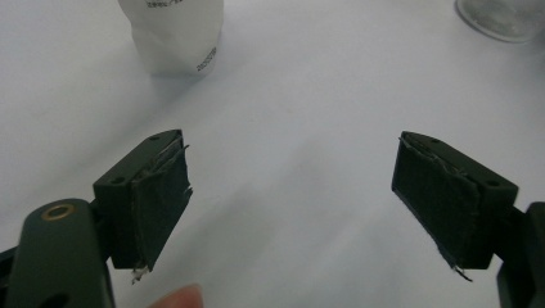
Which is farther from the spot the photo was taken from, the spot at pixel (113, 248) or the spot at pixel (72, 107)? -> spot at pixel (72, 107)
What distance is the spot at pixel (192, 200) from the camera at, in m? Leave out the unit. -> 0.136
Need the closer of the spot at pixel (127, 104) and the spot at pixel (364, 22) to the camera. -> spot at pixel (127, 104)
